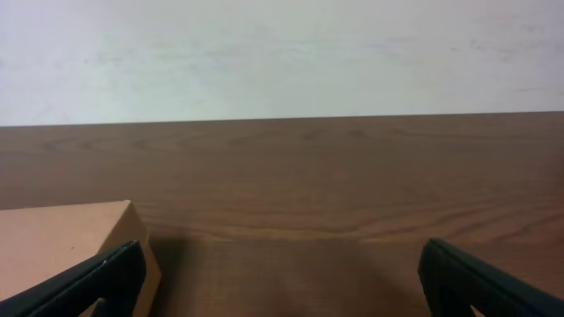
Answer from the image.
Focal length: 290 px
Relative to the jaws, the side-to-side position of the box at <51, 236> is 16 cm left.
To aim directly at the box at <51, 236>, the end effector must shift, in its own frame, down.
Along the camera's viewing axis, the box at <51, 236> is 20 cm out.
